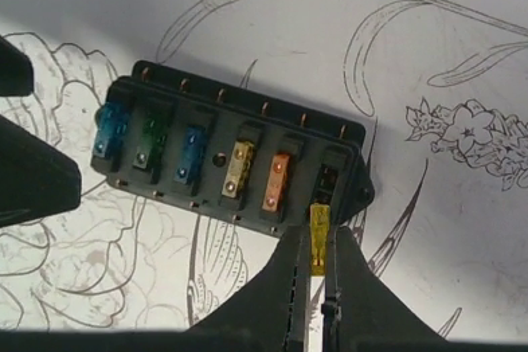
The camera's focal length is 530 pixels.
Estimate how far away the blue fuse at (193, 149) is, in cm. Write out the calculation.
Actual size ≈ 1.9 cm
Edge pixels: (185, 182), (199, 128)
Size in the image = √((199 - 185)² + (182 - 128)²) = 56 px
Distance from the camera = focal length × actual size / size in the image = 530 × 1.9 / 56 = 18.0 cm
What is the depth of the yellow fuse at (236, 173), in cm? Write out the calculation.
Actual size ≈ 2.0 cm
Edge pixels: (231, 196), (246, 139)
Size in the image = √((246 - 231)² + (196 - 139)²) = 59 px
Distance from the camera = focal length × actual size / size in the image = 530 × 2.0 / 59 = 18.0 cm
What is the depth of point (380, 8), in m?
0.204
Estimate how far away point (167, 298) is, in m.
0.224
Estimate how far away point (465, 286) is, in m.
0.214
